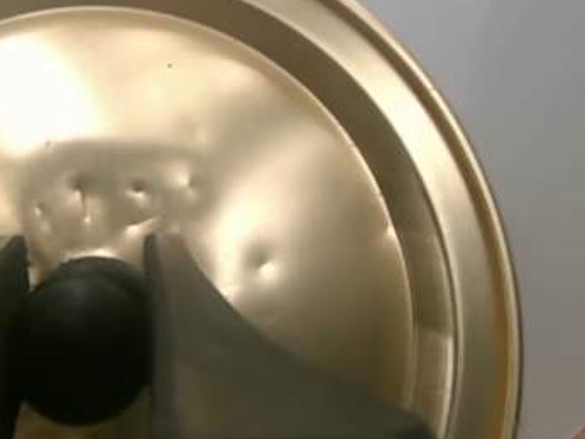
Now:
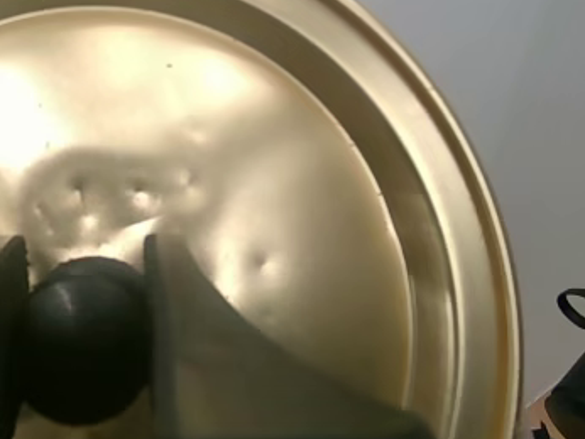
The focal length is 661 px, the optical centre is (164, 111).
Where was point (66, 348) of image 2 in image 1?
moved
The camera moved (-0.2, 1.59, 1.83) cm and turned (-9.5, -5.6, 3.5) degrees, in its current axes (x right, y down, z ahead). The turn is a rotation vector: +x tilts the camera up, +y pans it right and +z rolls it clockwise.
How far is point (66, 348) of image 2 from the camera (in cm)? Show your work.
Same point in image 1: it moved, so can't triangulate
Depth by eye ≈ 11.5 cm
